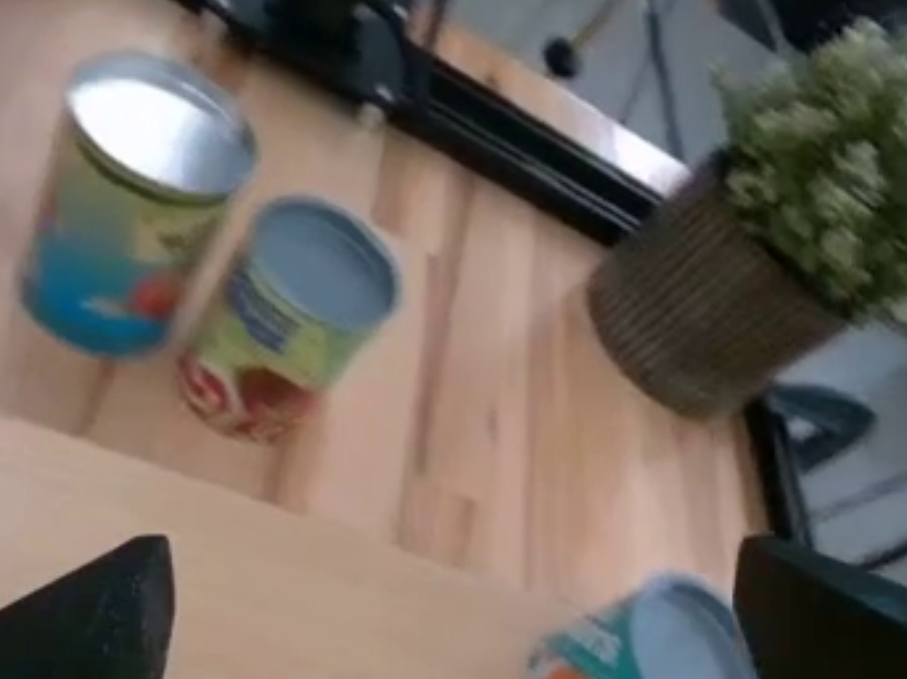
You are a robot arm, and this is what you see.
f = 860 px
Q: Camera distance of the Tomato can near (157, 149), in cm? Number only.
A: 29.0
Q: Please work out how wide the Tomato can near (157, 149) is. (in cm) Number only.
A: 6.0
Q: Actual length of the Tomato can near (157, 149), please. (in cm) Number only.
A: 11.3
